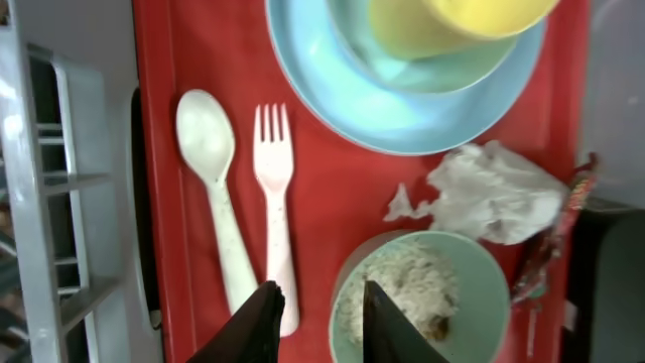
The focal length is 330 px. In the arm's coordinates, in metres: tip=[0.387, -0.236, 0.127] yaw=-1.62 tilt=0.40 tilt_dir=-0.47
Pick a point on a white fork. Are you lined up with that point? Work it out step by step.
White fork: pixel (274, 182)
Going straight down, the gripper lands at: (289, 212)
Error right in the picture ≈ -0.010 m
Error up in the picture ≈ 0.022 m
Picture right, in the arm's axes = (cos(yaw), sin(yaw)) = (cos(-1.62), sin(-1.62)) = (-0.049, -0.999)
Picture up, in the arm's axes = (-sin(yaw), cos(yaw)) = (0.999, -0.049)
Move = error right × picture right + error up × picture up = -0.010 × (-0.049, -0.999) + 0.022 × (0.999, -0.049) = (0.022, 0.009) m
New position = tip + move = (0.387, -0.236) + (0.022, 0.009) = (0.409, -0.227) m
Distance to move = √(0.022² + 0.009²) = 0.024 m
Lined up (within 0.02 m)? 0.024 ≥ 0.02, so no
